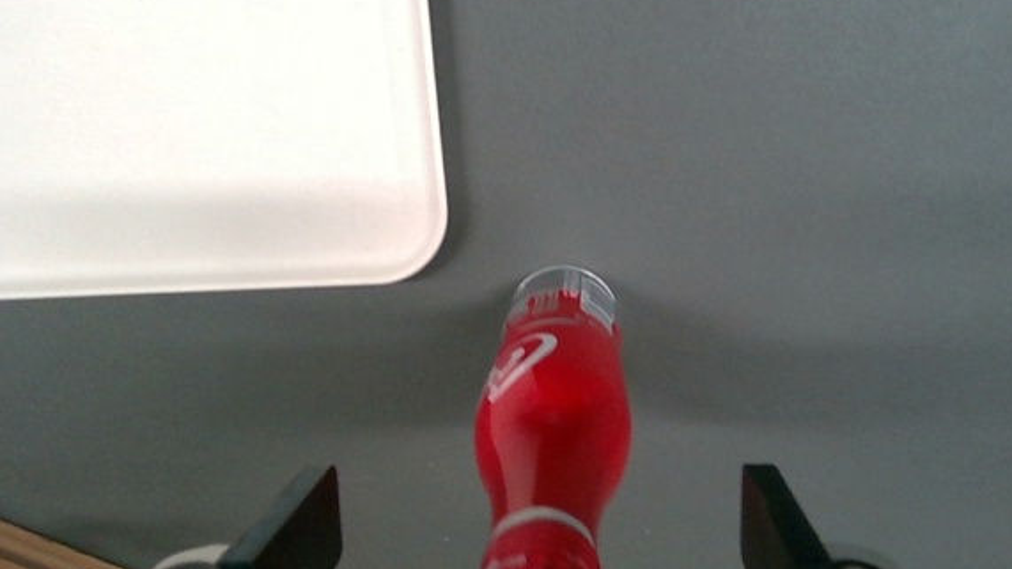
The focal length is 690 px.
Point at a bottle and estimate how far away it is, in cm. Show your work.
Location: (553, 415)
Edges: (479, 465), (624, 465)
Apparent size = 624 − 479 = 145 px
Real size ≈ 4.2 cm
Distance from the camera = focal length × real size / apparent size = 690 × 4.2 / 145 = 20.0 cm
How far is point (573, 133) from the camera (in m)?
0.30
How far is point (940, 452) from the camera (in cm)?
34.4
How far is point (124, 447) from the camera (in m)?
0.34
